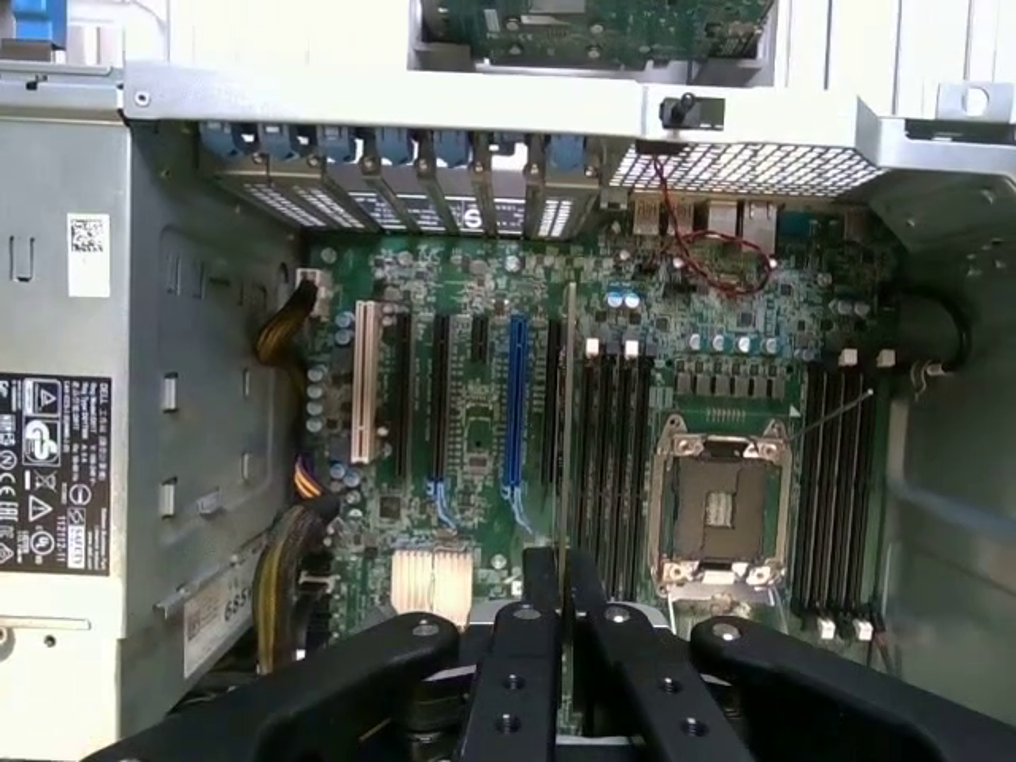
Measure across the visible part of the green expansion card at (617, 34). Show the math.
True size: about 15.9 cm
Opposite edges: (434, 34), (758, 34)
Size in the image = 758 - 434 = 324 px
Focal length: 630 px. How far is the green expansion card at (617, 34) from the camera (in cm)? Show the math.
Distance = focal length * true size / size in the image = 630 * 15.9 / 324 = 30.9 cm
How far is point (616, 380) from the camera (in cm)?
33.9
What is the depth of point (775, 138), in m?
0.189
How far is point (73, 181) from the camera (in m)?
0.194
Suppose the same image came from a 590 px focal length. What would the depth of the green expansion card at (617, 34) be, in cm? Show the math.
Distance = focal length * true size / size in the image = 590 * 15.9 / 324 = 29.0 cm
